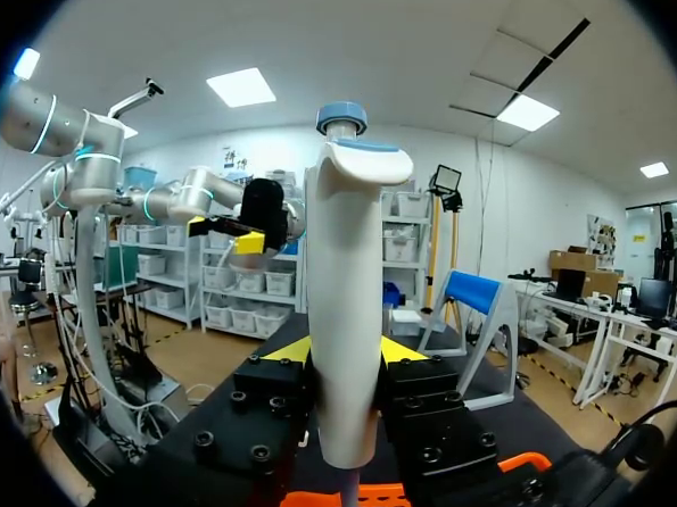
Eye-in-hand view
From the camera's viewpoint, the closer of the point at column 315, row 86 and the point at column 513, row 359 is the point at column 513, row 359.
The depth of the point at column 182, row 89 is 1.70 metres.
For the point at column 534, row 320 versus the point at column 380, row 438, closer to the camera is the point at column 380, row 438.
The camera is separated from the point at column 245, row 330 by 2.30 metres.
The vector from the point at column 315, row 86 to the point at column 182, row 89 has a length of 1.47 metres.
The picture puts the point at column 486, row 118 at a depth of 2.04 metres.
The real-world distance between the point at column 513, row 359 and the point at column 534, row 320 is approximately 2.93 metres.
